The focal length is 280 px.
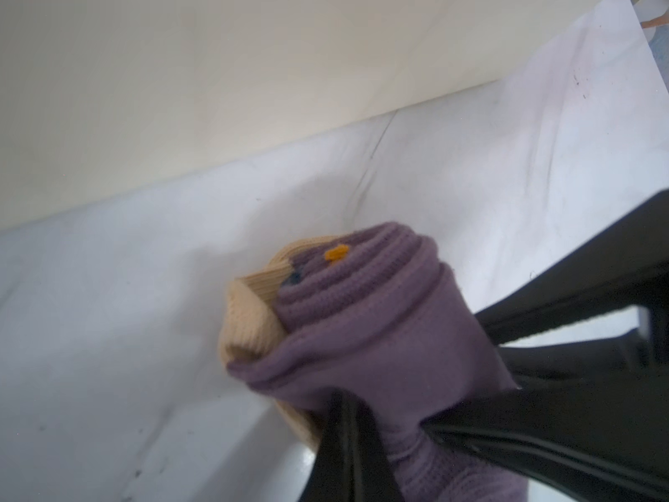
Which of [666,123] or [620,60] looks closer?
[620,60]

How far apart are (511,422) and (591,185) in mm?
260

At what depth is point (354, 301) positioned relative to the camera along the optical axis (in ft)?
0.24

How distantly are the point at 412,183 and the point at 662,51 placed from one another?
0.59 m

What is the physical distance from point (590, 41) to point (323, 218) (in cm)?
37.2

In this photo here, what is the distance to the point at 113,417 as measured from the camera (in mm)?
86

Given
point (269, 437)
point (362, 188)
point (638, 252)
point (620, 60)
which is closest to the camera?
point (638, 252)

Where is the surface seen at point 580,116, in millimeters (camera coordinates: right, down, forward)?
(223, -113, 238)

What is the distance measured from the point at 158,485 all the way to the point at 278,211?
0.09m

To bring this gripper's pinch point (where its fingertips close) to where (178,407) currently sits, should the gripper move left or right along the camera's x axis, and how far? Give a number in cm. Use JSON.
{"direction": "left", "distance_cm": 5.4}

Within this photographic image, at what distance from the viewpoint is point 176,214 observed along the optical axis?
0.323ft

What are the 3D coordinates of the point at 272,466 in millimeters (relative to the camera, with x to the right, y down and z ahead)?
(-21, 70, 101)

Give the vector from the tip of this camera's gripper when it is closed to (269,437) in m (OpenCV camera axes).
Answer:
(-0.028, 0.012, 0.007)

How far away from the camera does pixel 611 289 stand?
0.06m

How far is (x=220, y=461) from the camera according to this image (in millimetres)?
95

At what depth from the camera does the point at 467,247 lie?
0.505 feet

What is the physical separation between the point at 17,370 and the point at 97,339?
0.055ft

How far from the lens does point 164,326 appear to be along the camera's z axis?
0.308 feet

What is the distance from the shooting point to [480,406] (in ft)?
0.23

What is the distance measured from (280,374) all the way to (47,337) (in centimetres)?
6.5

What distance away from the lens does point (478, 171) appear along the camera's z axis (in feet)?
0.55

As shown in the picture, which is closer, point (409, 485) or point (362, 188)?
point (409, 485)

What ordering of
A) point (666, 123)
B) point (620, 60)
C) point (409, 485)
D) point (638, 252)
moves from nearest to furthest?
point (638, 252) < point (409, 485) < point (620, 60) < point (666, 123)

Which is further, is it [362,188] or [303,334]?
[362,188]

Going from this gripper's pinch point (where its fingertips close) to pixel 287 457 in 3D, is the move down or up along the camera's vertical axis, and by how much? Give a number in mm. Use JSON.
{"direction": "down", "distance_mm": 20}

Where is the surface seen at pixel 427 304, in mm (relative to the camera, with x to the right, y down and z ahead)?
(24, 13, 71)

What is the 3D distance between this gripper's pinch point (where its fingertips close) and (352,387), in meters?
0.03
